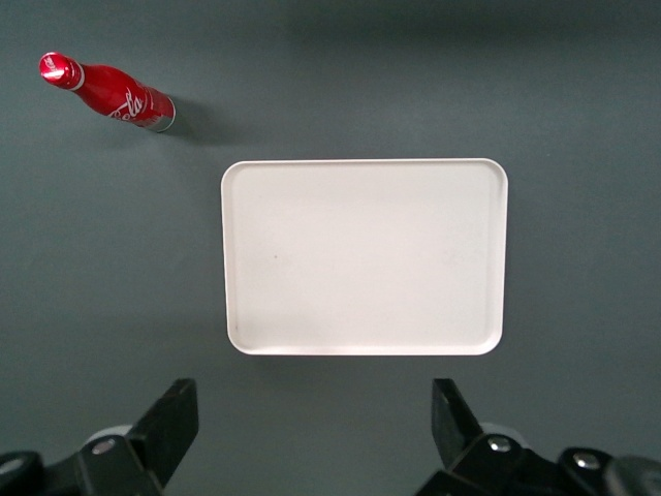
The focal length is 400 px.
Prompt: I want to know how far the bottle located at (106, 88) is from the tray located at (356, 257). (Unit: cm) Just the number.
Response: 34

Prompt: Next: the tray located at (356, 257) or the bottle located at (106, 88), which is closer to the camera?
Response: bottle

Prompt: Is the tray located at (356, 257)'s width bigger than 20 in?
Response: nope

